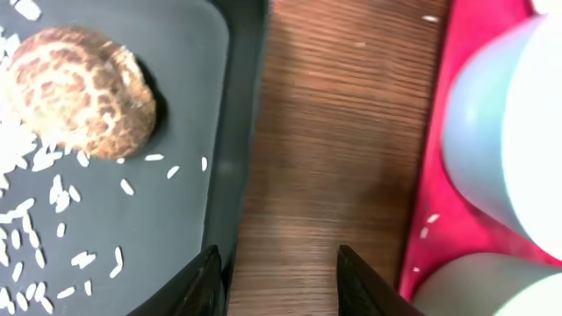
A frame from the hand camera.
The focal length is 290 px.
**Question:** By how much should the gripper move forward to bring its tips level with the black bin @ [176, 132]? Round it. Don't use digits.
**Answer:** Four centimetres.

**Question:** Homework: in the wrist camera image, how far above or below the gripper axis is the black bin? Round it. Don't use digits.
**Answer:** Three centimetres up.

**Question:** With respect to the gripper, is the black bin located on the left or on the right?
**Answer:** Left.

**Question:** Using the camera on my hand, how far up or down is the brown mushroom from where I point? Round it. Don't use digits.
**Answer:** Five centimetres up.

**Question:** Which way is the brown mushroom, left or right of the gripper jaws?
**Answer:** Left.

